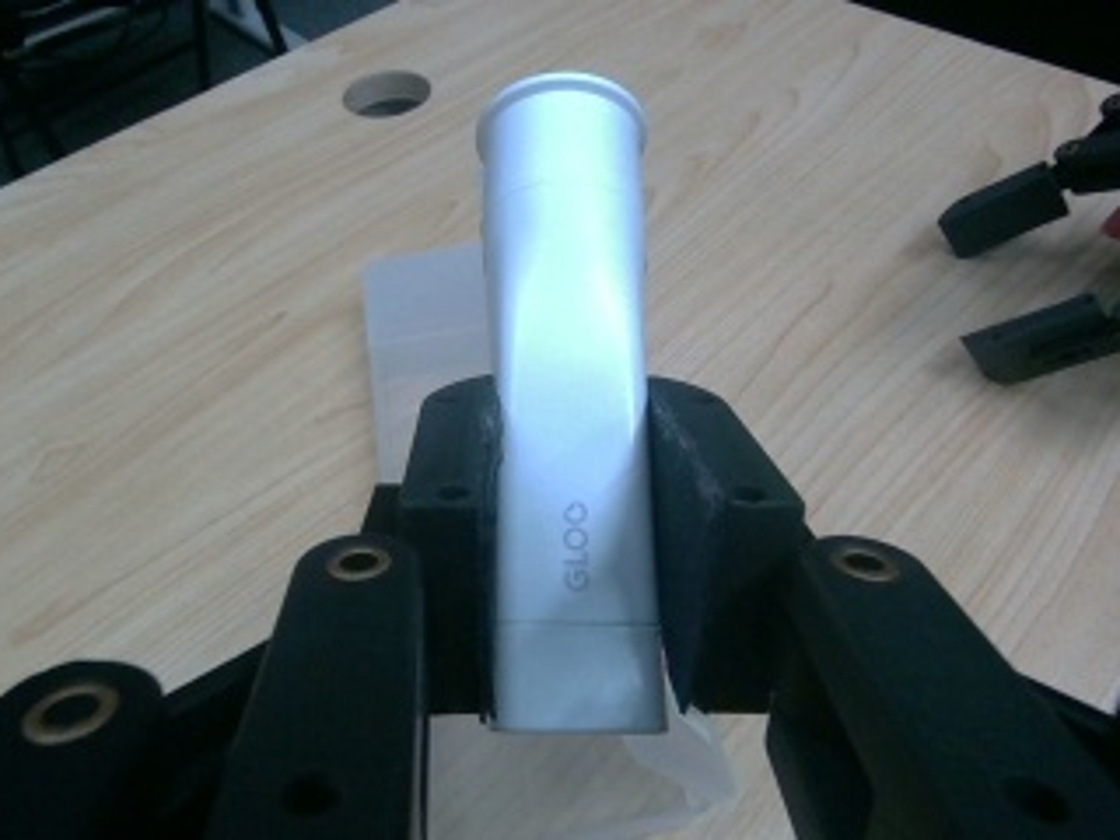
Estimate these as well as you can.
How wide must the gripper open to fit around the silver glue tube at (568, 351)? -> 19 mm
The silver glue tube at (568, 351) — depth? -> 103 mm
